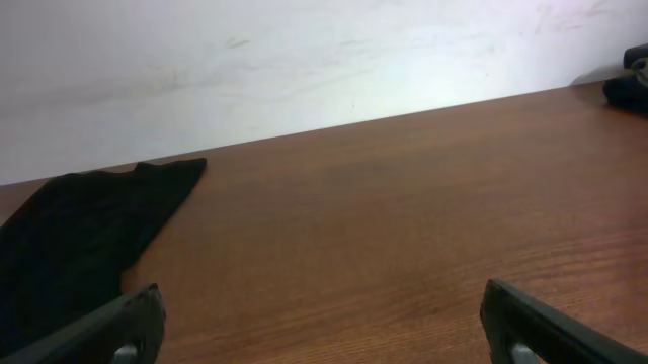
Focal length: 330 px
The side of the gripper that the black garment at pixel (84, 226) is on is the left.
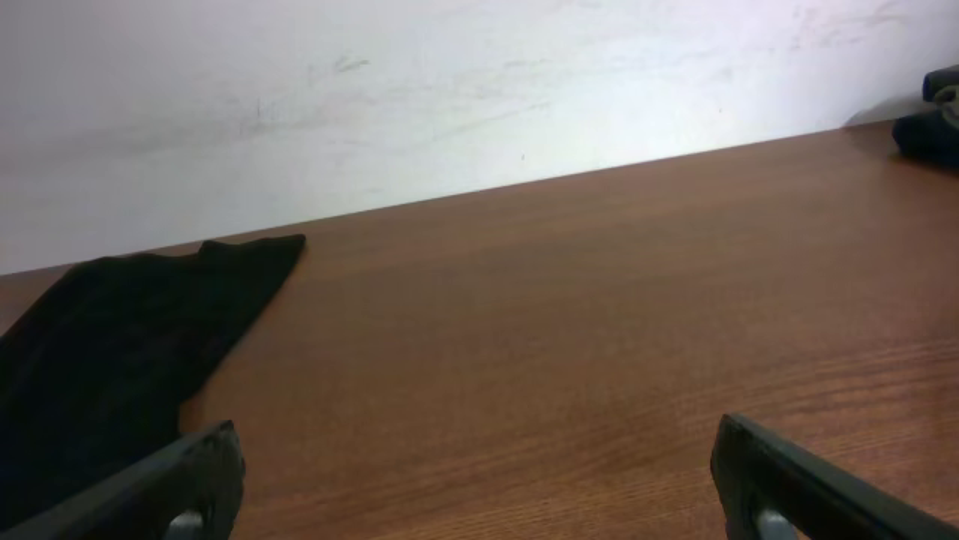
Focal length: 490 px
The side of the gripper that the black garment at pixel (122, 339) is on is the left.
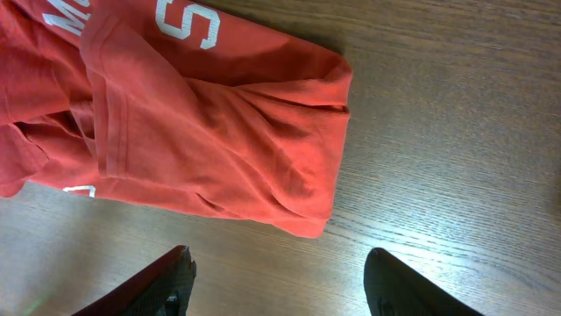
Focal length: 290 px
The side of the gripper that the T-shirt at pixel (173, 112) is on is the left.
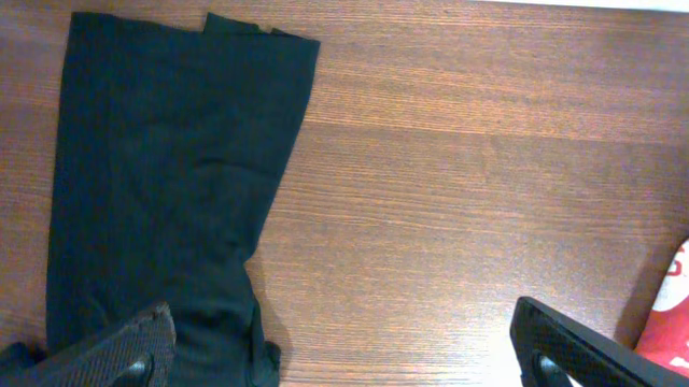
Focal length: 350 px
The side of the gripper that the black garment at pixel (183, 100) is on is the left.
